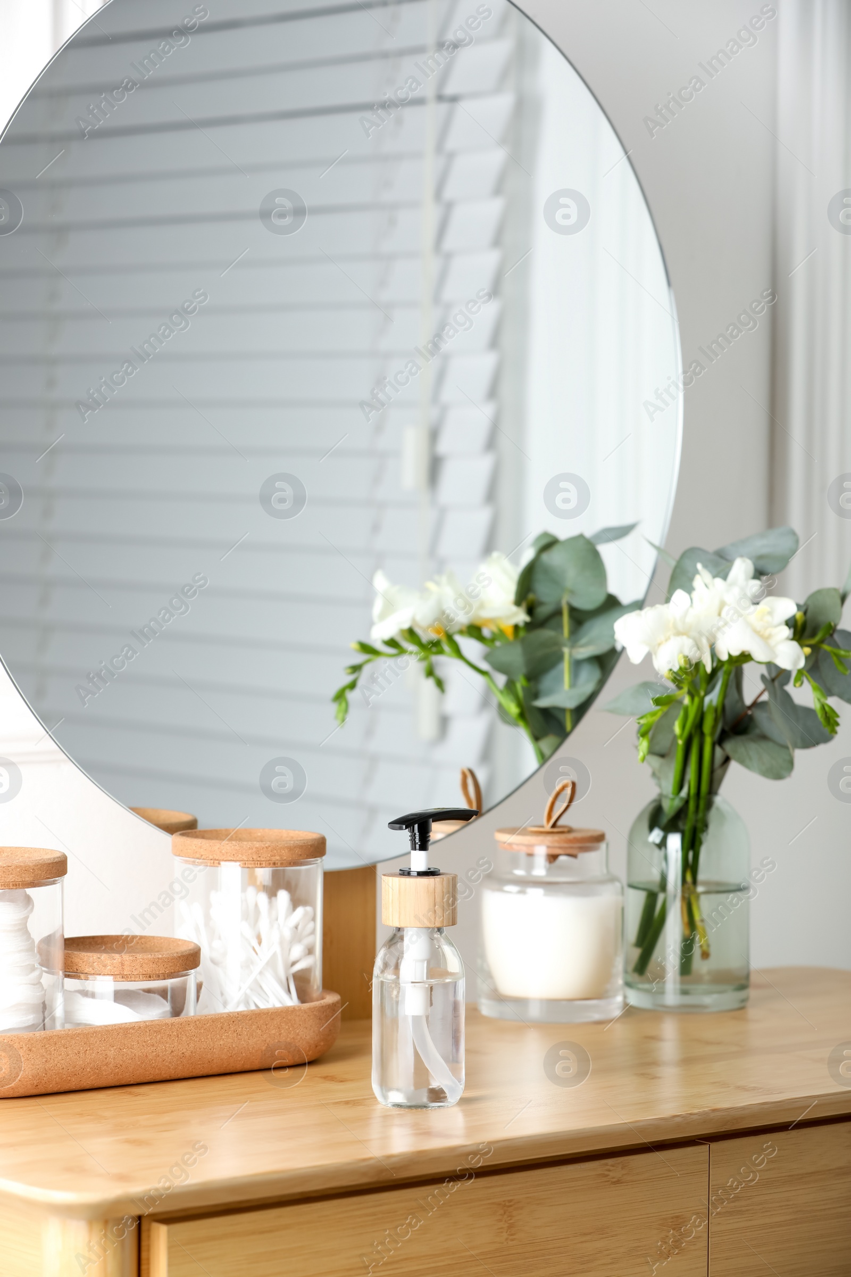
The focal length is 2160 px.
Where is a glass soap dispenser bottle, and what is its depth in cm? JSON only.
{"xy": [419, 978], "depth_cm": 129.7}
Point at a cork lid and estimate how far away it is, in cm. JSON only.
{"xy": [248, 846], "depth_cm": 140.5}
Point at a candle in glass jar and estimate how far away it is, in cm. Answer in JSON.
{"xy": [551, 943], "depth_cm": 151.6}
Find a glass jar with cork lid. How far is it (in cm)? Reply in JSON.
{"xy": [550, 925], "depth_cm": 151.5}
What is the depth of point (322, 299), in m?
1.573
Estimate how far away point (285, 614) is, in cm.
155.4
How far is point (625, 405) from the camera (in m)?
1.749
